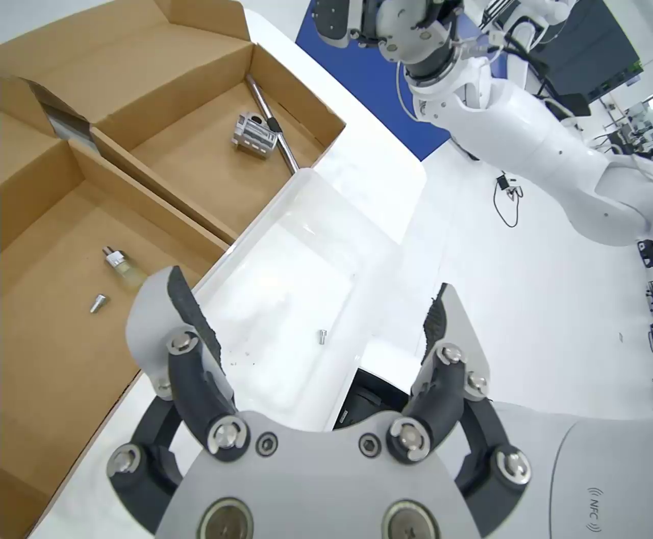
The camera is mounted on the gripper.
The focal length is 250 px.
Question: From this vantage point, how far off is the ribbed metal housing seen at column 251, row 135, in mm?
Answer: 381

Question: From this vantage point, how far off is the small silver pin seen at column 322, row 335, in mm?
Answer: 379

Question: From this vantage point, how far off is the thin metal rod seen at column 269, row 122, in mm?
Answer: 420

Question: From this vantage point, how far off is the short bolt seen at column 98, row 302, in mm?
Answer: 263

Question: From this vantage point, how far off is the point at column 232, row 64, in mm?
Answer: 389

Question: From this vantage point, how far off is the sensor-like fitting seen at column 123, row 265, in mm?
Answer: 273

